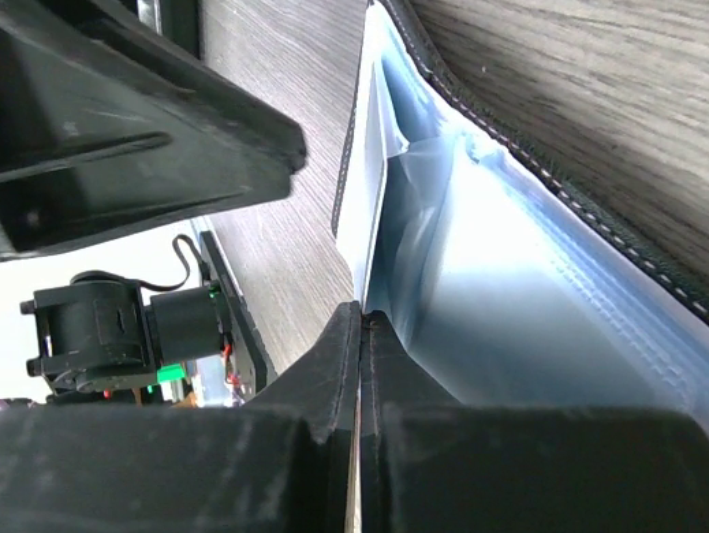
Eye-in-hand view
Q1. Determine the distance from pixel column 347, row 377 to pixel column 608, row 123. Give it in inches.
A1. 2.5 in

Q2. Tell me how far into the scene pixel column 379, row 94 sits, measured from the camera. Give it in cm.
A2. 13.9 cm

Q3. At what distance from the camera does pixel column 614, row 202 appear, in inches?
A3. 3.7 in

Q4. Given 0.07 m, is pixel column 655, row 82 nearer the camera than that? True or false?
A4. false

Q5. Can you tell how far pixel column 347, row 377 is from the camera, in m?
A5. 0.094 m

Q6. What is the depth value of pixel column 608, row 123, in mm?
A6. 93 mm

